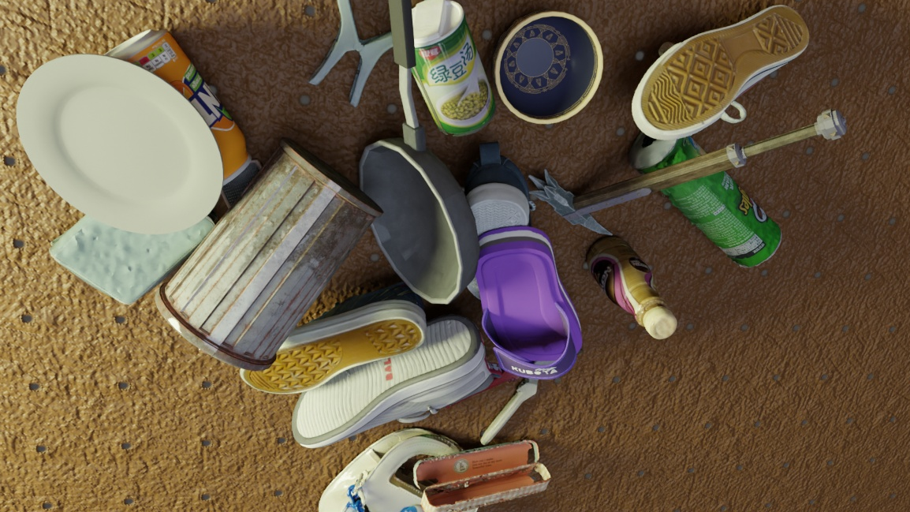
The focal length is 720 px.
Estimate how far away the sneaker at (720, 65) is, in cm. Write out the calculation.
Opposite edges: (631, 109), (808, 42)
Real size parallel to the image plane ≈ 20.6 cm
Size in the image = √((808 - 631)² + (109 - 42)²) = 189 px
Distance from the camera = focal length · real size / size in the image = 720 · 20.6 / 189 = 78.5 cm
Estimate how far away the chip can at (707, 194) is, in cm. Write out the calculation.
Opposite edges: (641, 133), (771, 256)
Real size parallel to the image plane ≈ 21.4 cm
Size in the image = √((771 - 641)² + (256 - 133)²) = 179 px
Distance from the camera = focal length · real size / size in the image = 720 · 21.4 / 179 = 86.1 cm
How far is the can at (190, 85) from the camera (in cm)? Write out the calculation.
Opposite edges: (131, 37), (248, 162)
Real size parallel to the image plane ≈ 15.8 cm
Size in the image = √((248 - 131)² + (162 - 37)²) = 171 px
Distance from the camera = focal length · real size / size in the image = 720 · 15.8 / 171 = 66.5 cm
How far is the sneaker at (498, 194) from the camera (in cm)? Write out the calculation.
Opposite edges: (484, 143), (506, 226)
Real size parallel to the image plane ≈ 9.7 cm
Size in the image = √((506 - 484)² + (226 - 143)²) = 86 px
Distance from the camera = focal length · real size / size in the image = 720 · 9.7 / 86 = 81.2 cm
